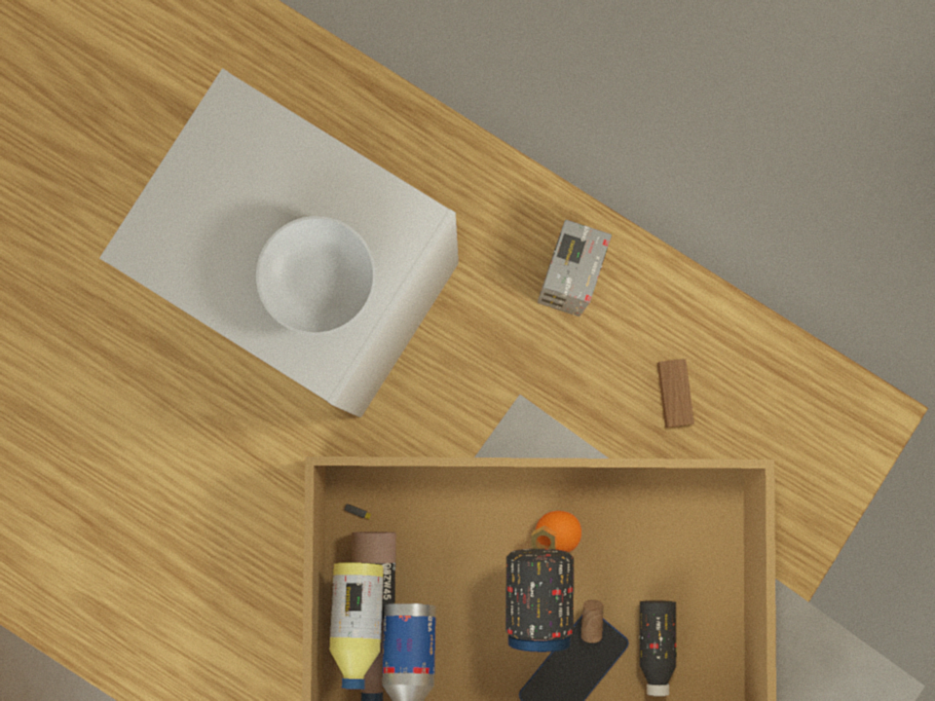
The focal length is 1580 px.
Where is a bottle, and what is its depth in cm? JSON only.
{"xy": [355, 619], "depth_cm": 204.6}
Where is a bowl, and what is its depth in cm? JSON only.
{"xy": [316, 276], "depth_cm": 176.6}
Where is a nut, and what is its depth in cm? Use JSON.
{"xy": [546, 533], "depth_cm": 210.6}
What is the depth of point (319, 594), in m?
2.12
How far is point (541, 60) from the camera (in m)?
3.05
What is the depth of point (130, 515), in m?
2.19
